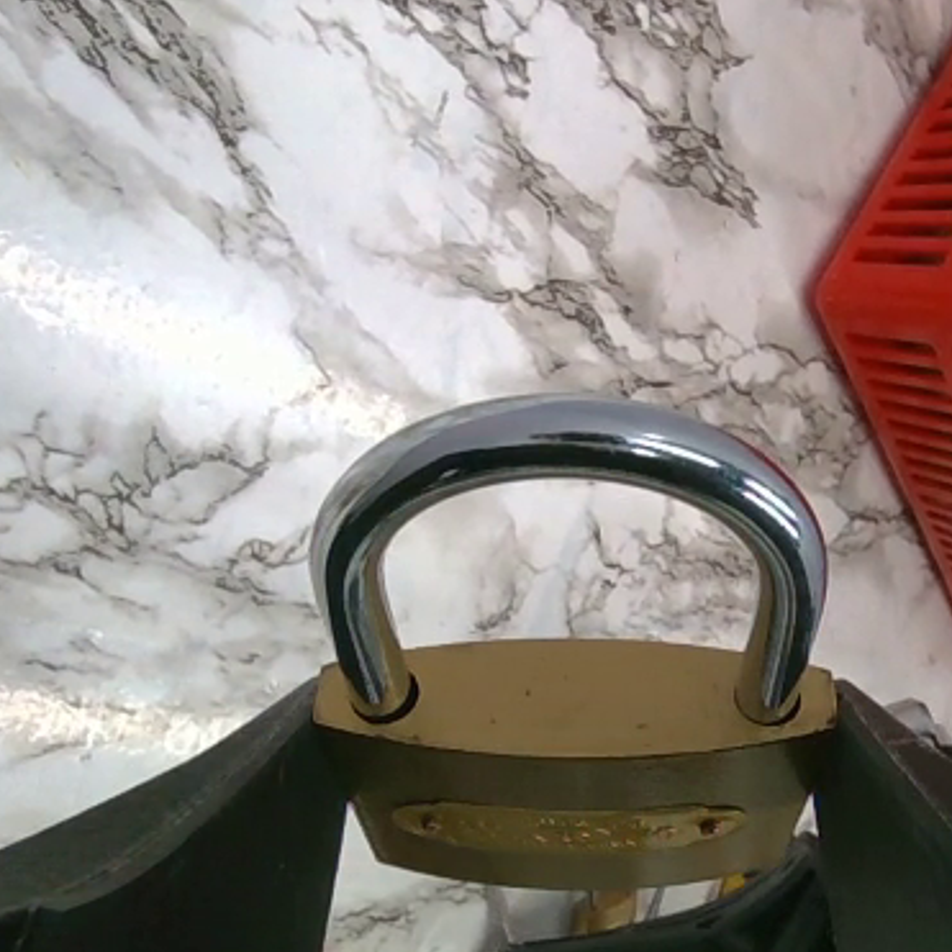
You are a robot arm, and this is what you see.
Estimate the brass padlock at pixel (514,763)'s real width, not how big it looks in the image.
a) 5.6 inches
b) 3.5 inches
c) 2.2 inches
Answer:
c
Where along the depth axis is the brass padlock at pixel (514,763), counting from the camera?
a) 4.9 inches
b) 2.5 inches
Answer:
a
